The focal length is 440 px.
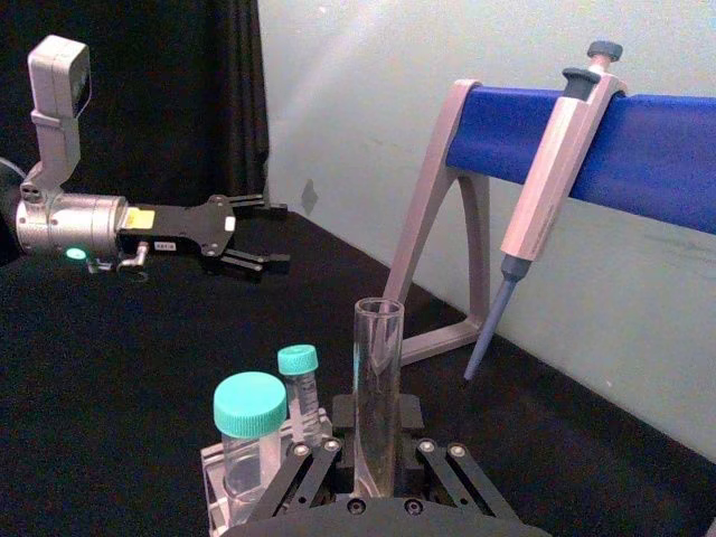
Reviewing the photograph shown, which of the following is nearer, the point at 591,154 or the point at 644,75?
the point at 591,154

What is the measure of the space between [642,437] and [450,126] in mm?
309

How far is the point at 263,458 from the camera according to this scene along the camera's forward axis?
20.9 cm

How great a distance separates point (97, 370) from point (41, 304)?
180 mm

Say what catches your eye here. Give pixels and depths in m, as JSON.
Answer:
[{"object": "test tube", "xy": [379, 382], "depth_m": 0.144}]

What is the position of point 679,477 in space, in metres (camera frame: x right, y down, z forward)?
(0.246, 0.159, 0.332)

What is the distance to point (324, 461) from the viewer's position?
12.8 cm

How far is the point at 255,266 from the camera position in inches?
15.00

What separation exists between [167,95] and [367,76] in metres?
0.475

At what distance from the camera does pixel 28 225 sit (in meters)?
0.357

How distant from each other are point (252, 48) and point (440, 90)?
1.868 feet

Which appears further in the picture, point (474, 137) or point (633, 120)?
point (474, 137)

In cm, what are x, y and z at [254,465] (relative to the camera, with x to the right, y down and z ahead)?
(-4.8, 9.5, 21.1)

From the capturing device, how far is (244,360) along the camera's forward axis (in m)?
0.442

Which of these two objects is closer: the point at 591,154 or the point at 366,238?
the point at 591,154

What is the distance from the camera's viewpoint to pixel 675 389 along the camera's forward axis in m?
0.369

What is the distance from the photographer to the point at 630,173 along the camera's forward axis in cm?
25.6

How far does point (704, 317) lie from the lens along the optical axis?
34.2 cm
